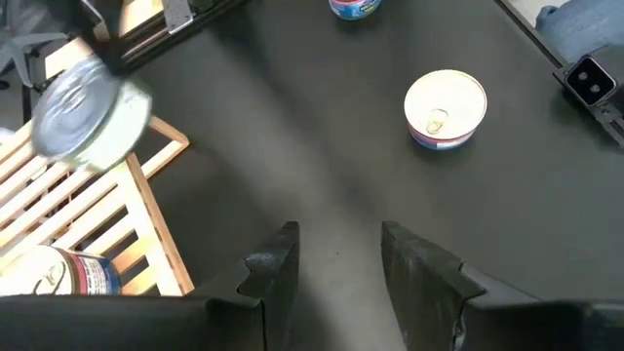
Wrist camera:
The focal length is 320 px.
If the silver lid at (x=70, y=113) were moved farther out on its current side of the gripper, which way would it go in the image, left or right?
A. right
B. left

B

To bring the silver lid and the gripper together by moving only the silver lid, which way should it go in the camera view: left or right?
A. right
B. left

A

